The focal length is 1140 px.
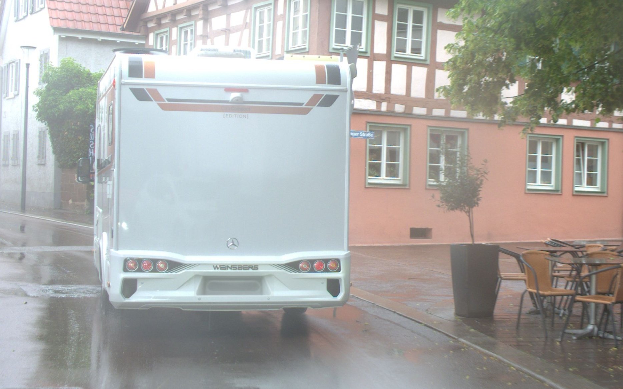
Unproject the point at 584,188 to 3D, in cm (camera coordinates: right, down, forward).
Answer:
(624, -14, 2610)

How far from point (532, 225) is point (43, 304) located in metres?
14.7

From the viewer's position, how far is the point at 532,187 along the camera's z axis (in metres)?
25.3

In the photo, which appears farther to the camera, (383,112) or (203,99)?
(383,112)

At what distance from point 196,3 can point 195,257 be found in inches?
725

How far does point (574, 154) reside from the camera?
85.2 ft

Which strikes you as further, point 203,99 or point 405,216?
point 405,216

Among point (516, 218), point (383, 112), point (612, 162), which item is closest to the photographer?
point (383, 112)

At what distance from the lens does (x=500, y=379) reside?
8.63 m

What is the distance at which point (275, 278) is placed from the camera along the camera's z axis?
405 inches

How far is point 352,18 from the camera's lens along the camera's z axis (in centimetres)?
2696

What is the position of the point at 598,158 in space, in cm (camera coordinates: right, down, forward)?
(666, -83, 2653)

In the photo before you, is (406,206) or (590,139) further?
(590,139)

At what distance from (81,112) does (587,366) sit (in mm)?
26752

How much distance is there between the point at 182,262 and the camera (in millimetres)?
10091

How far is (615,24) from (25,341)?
27.0 ft

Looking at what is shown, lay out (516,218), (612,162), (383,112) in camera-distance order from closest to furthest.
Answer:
(383,112)
(516,218)
(612,162)

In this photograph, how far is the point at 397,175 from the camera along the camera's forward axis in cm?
2386

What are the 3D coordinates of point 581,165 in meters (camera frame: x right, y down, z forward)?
(6.16, -0.65, 26.06)

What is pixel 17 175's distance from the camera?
42368mm

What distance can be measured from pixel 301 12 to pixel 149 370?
48.2 feet

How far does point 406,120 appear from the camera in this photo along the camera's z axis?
23615 mm

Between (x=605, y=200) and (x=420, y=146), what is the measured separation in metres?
5.37
